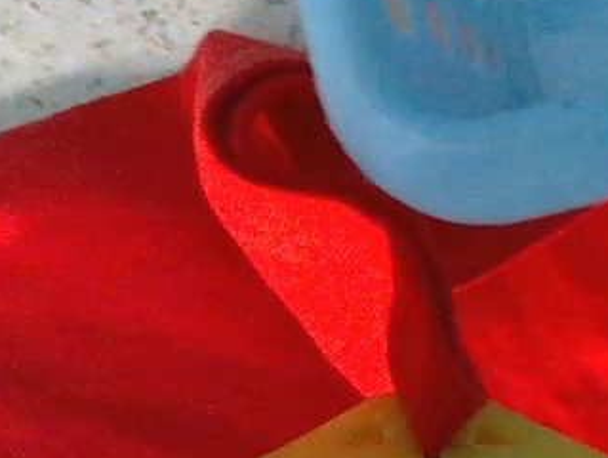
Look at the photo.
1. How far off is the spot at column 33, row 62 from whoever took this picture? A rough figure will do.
Roughly 8 inches from the viewpoint.
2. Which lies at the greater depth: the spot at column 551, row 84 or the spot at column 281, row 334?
It's the spot at column 281, row 334.
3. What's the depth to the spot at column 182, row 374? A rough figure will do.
Approximately 7 inches.
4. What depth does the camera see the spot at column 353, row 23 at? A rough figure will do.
3 inches from the camera.
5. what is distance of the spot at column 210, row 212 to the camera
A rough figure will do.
Depth: 7 inches.
